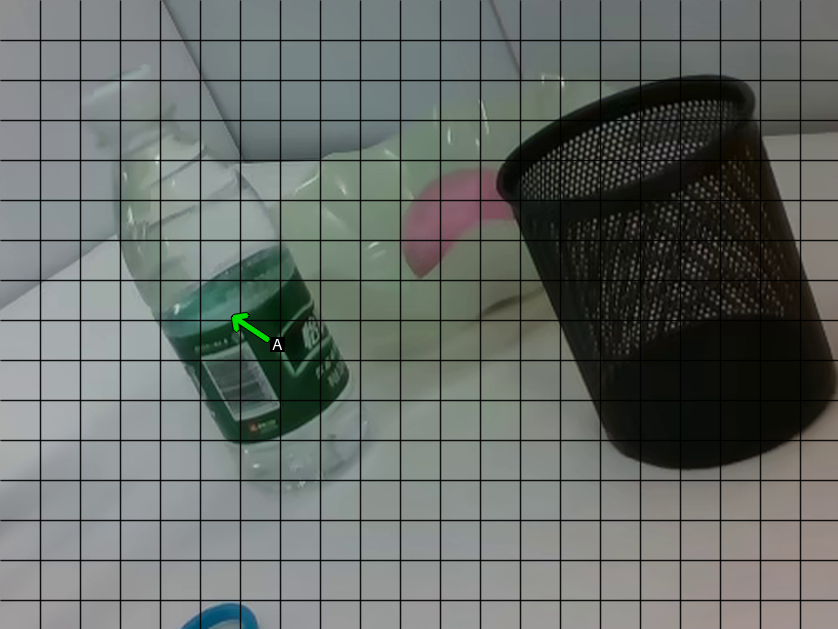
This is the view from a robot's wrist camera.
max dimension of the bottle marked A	0.178 meters
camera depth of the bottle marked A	0.421 meters
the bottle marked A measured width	0.058 meters
